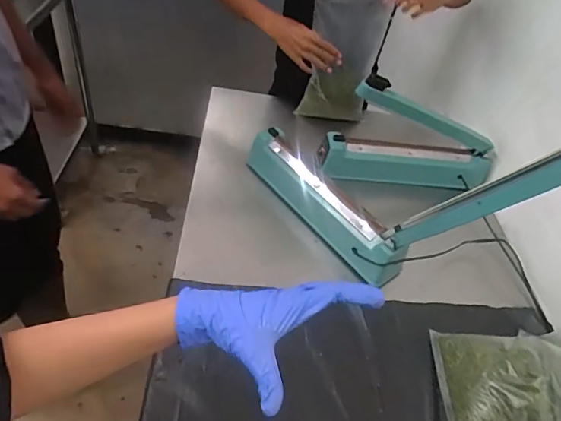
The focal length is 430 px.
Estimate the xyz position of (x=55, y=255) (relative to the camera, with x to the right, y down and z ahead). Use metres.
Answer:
(-0.691, 0.139, 1.310)

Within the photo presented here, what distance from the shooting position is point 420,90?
156.3 centimetres

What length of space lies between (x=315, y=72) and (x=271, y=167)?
328 millimetres

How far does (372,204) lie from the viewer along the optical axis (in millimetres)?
1057

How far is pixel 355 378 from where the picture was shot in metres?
0.661

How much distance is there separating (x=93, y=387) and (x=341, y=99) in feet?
3.814

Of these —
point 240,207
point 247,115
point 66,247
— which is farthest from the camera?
point 66,247

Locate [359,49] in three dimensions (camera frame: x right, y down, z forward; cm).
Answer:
(20.7, -42.6, 112.3)

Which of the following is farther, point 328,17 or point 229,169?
point 229,169

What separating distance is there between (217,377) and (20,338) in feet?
1.045

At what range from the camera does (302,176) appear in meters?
0.880

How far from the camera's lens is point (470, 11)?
1.282 metres

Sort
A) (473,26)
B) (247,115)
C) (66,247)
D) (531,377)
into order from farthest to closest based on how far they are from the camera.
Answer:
1. (66,247)
2. (473,26)
3. (247,115)
4. (531,377)

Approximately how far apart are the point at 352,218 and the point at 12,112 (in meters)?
0.650

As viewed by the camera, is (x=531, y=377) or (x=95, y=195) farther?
(x=95, y=195)

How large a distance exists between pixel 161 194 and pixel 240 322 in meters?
1.715

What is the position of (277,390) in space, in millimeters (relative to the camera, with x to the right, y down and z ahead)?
(-3, 146, 345)

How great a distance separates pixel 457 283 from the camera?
0.907 metres

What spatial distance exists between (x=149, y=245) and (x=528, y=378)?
1458 millimetres

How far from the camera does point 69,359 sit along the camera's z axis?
1.232ft

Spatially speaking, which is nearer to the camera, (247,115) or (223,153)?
(247,115)

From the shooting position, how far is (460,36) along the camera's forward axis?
53.36 inches

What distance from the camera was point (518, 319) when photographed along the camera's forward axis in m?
0.760
